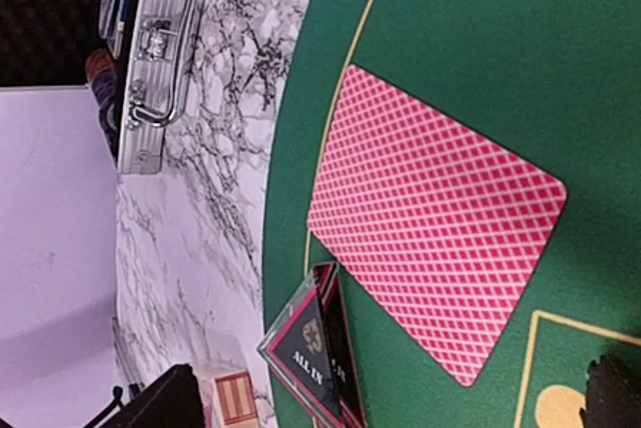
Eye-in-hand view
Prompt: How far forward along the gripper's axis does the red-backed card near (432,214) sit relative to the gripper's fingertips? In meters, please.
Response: 0.051 meters forward.

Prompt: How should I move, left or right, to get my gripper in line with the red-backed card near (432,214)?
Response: Right, that's it.

